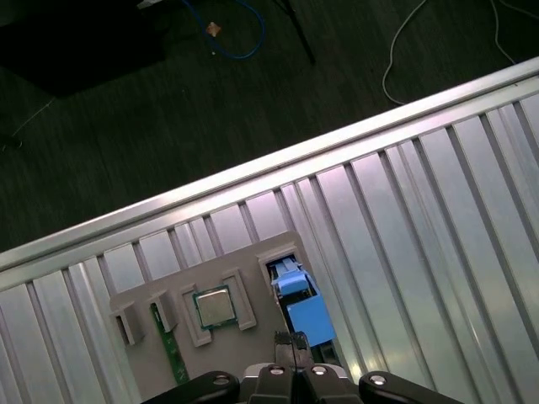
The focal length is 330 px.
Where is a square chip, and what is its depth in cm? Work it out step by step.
Position in the image: (214, 305)
Edges: (210, 290), (219, 325)
Size in the image = √((219 - 210)² + (325 - 290)²) = 36 px
Actual size ≈ 3.6 cm
Depth = focal length · actual size / size in the image = 330 · 3.6 / 36 = 33.0 cm
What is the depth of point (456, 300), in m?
0.35
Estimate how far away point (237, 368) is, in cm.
33.6
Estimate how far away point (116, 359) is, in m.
0.34
